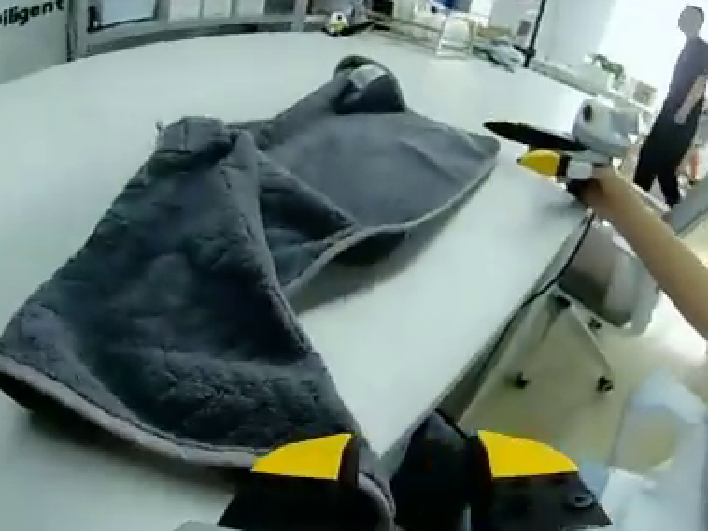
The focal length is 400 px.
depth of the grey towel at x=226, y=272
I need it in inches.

8.8

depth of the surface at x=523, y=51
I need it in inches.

76.3

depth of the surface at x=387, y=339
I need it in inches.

9.5

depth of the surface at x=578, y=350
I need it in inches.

50.0

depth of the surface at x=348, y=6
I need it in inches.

117.8

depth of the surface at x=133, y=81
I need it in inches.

24.2

